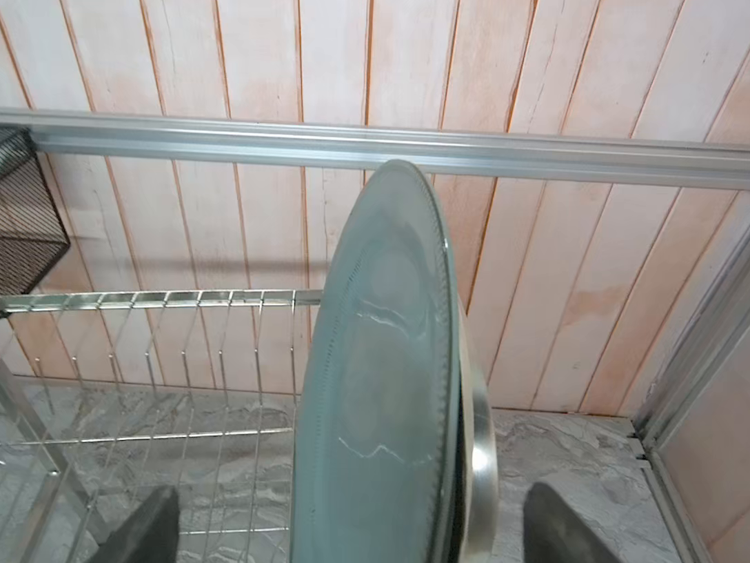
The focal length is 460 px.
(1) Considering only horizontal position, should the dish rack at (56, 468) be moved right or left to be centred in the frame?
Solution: right
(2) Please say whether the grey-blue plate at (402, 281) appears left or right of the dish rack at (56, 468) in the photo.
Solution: right
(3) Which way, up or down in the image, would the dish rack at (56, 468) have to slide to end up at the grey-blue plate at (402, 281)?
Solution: up
